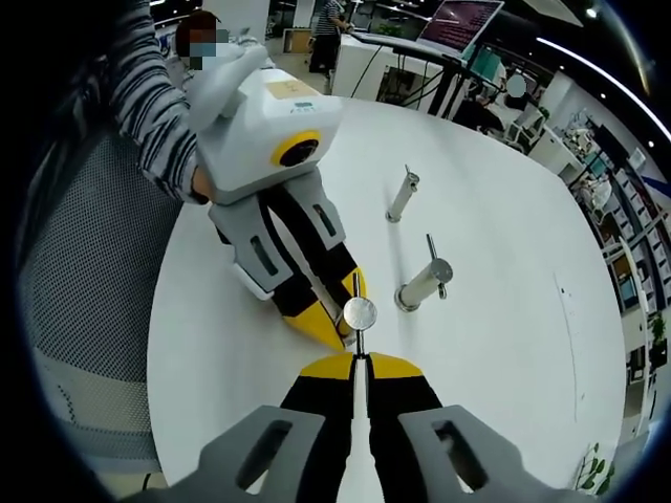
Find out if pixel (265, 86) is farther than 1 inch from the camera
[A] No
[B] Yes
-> B
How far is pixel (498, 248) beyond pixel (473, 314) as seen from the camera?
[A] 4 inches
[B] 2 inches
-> B
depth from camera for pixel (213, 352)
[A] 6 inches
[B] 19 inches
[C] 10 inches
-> A
